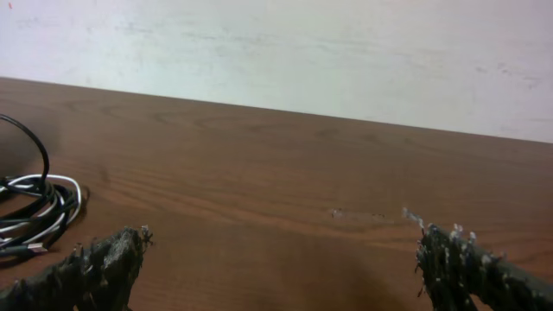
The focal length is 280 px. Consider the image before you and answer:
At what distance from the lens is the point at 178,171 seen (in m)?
0.401

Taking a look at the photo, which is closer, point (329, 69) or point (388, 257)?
point (388, 257)

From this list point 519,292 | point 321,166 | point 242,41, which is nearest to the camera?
point 519,292

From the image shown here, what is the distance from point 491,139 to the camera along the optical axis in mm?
557

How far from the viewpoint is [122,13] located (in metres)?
0.562

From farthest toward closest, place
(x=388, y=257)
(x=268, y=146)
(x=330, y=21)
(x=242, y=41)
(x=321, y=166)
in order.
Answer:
(x=242, y=41) → (x=330, y=21) → (x=268, y=146) → (x=321, y=166) → (x=388, y=257)

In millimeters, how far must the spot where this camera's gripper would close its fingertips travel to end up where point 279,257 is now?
207

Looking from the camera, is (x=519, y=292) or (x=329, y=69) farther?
(x=329, y=69)

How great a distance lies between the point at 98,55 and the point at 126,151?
1.056ft

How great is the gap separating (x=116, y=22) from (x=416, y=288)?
683mm

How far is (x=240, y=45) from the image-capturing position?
0.557 m

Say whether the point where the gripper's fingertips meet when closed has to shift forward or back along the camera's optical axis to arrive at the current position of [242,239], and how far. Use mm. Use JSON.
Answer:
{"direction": "forward", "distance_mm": 210}

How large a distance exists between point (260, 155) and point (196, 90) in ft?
0.880

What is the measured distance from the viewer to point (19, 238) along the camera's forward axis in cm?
26.7

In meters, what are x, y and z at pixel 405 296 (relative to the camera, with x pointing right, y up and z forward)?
(0.123, -0.133, 0.260)

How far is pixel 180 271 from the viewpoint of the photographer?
0.879ft

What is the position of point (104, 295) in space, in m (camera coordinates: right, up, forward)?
(-0.050, -0.042, 0.082)

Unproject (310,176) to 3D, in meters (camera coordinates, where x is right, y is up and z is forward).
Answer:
(0.054, -0.033, 0.411)

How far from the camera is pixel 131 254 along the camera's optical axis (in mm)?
93

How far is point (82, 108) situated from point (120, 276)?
1.946 ft

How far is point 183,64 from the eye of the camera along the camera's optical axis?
595 millimetres

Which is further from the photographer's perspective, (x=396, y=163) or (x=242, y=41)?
(x=242, y=41)

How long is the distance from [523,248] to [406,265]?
0.152 meters

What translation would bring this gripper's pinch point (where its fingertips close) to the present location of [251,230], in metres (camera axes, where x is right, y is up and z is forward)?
(-0.025, -0.051, 0.223)

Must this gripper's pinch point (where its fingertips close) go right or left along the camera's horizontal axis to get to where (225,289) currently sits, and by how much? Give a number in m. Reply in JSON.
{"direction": "left", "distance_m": 0.044}

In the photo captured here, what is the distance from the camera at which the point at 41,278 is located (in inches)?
2.59

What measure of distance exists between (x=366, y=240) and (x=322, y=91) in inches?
13.69
